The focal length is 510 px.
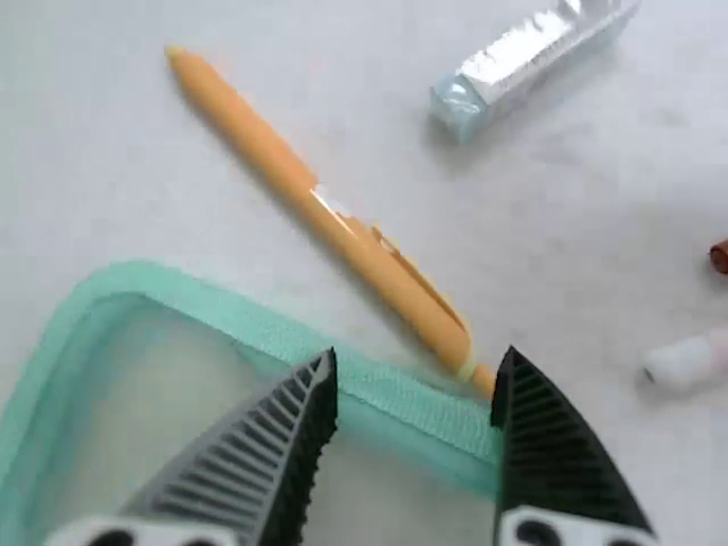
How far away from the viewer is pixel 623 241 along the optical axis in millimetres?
150

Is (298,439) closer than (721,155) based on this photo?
Yes

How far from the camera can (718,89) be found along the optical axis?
0.154 metres

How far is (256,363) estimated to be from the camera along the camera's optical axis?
0.157 m

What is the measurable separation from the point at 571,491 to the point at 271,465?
0.165ft

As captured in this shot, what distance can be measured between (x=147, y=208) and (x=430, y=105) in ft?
0.329

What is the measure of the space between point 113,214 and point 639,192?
16.8cm

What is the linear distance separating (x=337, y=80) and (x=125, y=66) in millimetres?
78

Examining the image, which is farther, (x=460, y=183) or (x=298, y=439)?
(x=460, y=183)

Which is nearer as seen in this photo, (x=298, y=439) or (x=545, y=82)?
(x=298, y=439)

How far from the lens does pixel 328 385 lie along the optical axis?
118 mm

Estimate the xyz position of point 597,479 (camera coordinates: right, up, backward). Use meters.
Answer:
(0.039, -0.034, -0.086)

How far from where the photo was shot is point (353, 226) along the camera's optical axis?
0.152 metres

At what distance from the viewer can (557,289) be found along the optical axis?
0.492 feet

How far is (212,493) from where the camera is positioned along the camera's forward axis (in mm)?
84

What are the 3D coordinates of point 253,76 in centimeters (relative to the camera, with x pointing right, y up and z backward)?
(-3.9, 6.9, -17.8)

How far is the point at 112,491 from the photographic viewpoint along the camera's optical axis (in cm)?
15.8

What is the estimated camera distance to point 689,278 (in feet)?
0.478

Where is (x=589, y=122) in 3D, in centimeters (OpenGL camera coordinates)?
(6.9, 4.7, -15.8)

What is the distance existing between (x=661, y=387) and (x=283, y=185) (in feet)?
0.400

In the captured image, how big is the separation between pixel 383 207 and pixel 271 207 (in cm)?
3.7
